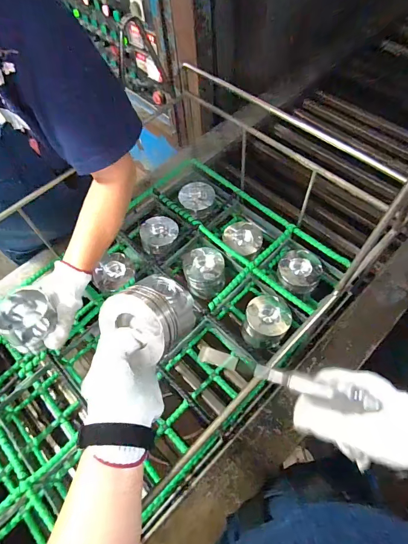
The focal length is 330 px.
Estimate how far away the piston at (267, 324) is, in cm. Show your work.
Edge pixels: (267, 294), (267, 349)
Real size: about 11.1 cm
Size in pixels = 349 - 294 = 55 px
Distance from the camera = focal length * real size / size in pixels = 330 * 11.1 / 55 = 66.6 cm
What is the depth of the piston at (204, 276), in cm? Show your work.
Edge pixels: (205, 246), (205, 300)
Real size: about 12.2 cm
Size in pixels = 300 - 246 = 54 px
Distance from the camera = focal length * real size / size in pixels = 330 * 12.2 / 54 = 74.6 cm
